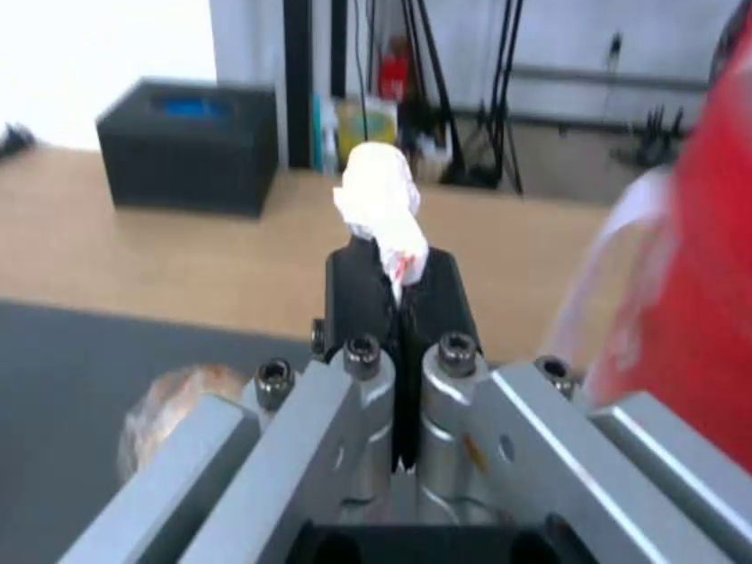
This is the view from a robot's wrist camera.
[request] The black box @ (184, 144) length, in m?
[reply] 0.226 m
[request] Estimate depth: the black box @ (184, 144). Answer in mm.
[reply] 541 mm
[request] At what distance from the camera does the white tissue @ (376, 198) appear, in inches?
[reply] 4.8 in
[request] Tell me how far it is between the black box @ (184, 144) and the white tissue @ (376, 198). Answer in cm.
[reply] 47.2 cm
